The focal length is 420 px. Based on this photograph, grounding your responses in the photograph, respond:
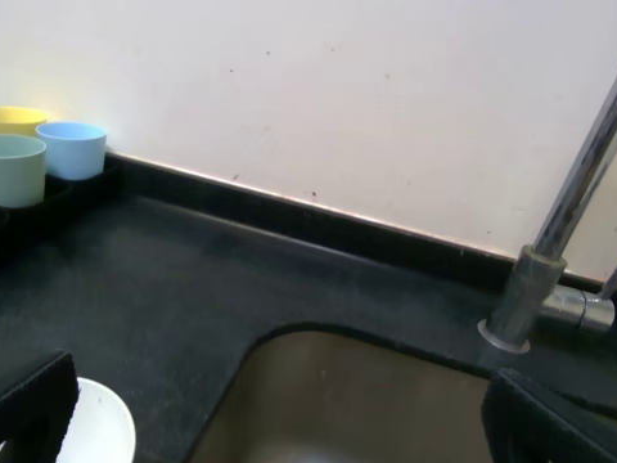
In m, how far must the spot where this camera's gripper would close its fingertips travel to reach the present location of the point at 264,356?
0.27

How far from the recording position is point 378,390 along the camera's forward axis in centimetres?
38.9

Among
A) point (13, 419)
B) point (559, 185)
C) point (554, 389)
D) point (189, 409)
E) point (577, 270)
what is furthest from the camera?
point (577, 270)

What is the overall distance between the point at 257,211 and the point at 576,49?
0.36m

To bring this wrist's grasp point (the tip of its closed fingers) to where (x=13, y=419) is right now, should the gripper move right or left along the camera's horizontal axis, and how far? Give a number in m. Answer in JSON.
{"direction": "left", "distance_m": 0.046}

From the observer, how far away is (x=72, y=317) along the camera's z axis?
12.96 inches

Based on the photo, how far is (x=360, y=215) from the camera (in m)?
0.50

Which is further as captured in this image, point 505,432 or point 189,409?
point 189,409

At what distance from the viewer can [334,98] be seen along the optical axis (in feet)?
1.52

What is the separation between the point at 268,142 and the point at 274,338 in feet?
0.79

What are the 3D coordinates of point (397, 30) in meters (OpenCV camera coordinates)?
(0.088, -0.201, 0.429)

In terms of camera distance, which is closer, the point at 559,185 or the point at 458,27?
the point at 458,27

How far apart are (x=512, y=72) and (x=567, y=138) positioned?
8.7cm

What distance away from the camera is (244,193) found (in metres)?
0.51

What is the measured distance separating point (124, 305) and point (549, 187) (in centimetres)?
43.9

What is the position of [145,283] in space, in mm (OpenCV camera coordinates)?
(-154, 49, 387)

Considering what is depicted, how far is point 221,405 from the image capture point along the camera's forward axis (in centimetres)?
28.8

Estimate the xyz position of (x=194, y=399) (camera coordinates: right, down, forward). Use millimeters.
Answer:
(-79, 116, 284)

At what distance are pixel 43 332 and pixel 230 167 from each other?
0.28 m

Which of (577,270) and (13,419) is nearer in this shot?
(13,419)

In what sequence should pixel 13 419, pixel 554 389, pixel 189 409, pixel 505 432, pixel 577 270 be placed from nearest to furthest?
pixel 13 419, pixel 505 432, pixel 189 409, pixel 554 389, pixel 577 270

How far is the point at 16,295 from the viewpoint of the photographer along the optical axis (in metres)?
0.34

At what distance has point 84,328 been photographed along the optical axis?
0.32 meters

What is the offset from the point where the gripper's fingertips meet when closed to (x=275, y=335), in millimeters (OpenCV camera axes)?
(-22, 58, 264)

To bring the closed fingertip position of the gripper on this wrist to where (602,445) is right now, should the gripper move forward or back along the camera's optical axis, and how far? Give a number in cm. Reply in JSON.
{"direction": "back", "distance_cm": 3.2}

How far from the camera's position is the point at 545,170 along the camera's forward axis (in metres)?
0.45

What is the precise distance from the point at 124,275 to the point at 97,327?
0.07m
